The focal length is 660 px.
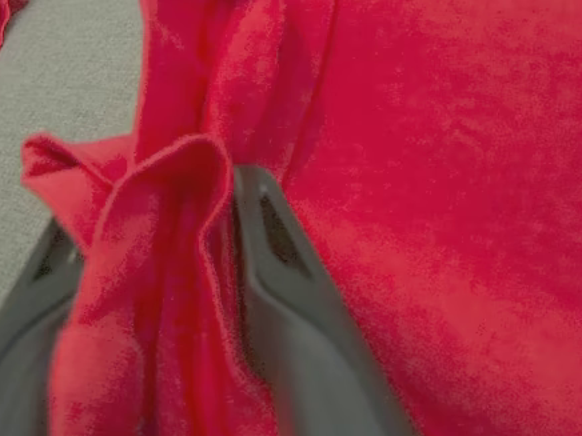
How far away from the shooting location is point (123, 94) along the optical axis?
0.928ft

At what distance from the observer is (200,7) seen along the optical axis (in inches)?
4.60

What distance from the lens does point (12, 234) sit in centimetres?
25.6

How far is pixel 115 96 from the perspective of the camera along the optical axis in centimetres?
28.4
